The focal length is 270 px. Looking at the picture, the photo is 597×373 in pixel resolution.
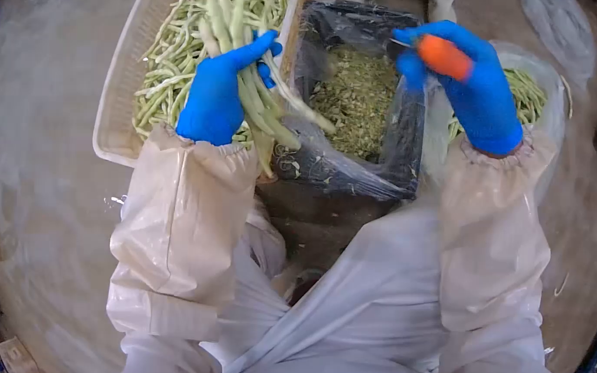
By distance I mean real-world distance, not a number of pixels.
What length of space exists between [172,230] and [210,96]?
0.129 metres

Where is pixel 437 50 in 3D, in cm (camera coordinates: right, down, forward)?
(10.9, -10.2, 16.5)

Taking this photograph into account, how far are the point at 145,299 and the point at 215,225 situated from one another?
0.114 metres

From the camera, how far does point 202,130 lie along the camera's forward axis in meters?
0.227

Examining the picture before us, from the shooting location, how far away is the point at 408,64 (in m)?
0.188

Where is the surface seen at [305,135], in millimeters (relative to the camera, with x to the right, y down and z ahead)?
(14, -98, 505)

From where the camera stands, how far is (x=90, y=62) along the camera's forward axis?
1009 millimetres

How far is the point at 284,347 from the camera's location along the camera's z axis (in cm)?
34.2

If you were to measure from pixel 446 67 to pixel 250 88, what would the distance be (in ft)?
0.627

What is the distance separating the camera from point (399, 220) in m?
0.408

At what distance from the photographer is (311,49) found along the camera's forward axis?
0.531 meters

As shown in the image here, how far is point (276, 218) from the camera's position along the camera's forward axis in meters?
0.763

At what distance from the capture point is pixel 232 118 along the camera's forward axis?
25.3 centimetres

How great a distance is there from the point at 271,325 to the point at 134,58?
2.052 feet

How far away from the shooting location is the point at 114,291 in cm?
21.5

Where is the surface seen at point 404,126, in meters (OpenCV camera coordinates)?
(0.236, -0.130, 0.548)

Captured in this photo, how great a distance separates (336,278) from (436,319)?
0.553 feet
